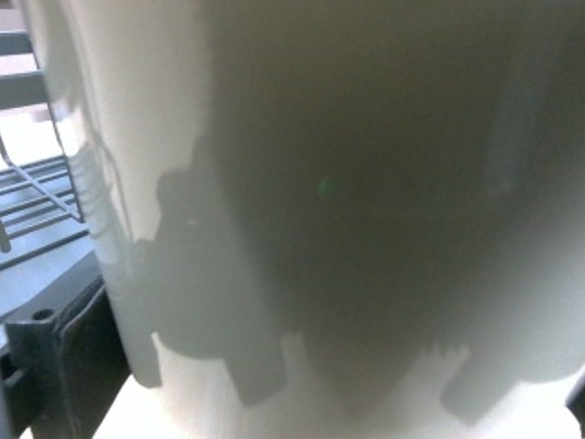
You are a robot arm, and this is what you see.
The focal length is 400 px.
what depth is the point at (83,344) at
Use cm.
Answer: about 6.6 cm
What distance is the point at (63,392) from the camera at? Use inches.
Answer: about 2.5 in
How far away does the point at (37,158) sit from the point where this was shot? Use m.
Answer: about 0.316 m
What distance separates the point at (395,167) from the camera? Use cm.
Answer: about 4.1 cm
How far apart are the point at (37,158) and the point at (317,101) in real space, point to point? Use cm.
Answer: about 34.8 cm
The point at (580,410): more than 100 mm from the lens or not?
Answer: no
